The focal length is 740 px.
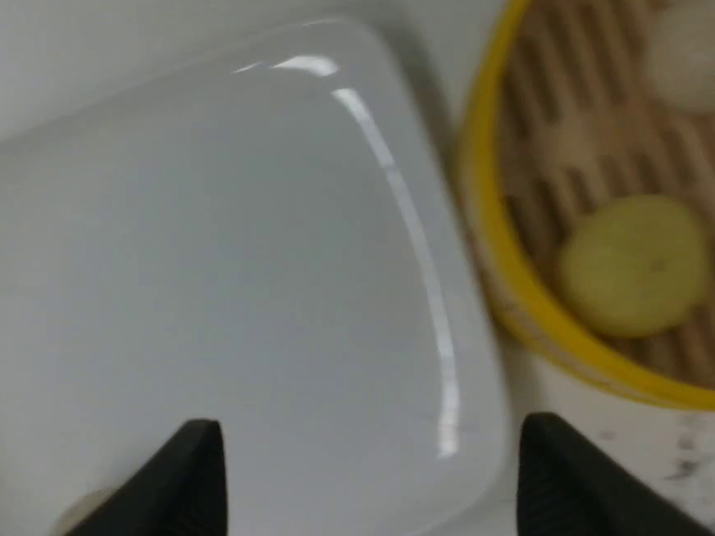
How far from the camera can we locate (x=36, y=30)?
0.378 meters

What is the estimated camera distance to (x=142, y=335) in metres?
0.342

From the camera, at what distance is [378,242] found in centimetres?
33.9

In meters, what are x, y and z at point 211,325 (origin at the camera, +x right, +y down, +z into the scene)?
(-0.067, 0.027, 0.340)

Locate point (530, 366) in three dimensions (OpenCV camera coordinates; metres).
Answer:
(0.077, 0.044, 0.332)

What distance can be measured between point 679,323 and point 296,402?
16.1 centimetres

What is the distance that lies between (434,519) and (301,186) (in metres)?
0.160

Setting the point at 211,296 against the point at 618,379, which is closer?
the point at 618,379

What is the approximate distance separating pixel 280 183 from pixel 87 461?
0.507 ft

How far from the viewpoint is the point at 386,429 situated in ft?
1.077

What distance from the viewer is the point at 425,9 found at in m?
0.358

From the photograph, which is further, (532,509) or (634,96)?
(634,96)

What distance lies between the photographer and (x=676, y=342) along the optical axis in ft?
0.980

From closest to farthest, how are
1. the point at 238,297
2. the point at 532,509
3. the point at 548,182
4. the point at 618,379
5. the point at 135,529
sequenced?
the point at 135,529, the point at 532,509, the point at 618,379, the point at 548,182, the point at 238,297

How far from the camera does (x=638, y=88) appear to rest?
1.027 feet

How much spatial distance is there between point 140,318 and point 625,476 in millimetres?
283

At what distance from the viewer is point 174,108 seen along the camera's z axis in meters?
0.356

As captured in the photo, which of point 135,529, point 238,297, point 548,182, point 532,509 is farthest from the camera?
point 238,297

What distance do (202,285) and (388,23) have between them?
153mm

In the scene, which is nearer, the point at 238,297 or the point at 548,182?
the point at 548,182

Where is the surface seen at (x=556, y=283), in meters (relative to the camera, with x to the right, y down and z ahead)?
(0.080, 0.006, 0.302)

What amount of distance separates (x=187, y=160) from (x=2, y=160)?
0.091m

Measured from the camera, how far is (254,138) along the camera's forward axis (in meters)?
0.351
